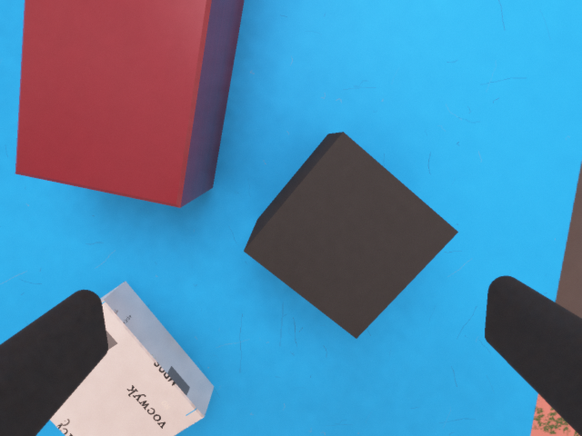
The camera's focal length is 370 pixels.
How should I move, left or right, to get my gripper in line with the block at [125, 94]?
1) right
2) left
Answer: 2
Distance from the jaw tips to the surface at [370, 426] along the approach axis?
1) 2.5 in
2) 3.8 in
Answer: 2
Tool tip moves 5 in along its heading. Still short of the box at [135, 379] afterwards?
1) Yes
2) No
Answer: 2
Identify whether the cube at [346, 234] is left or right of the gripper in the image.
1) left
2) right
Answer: 2
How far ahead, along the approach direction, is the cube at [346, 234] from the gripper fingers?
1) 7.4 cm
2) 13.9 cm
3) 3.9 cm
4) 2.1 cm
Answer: 3
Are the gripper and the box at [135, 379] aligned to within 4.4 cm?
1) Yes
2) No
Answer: 2
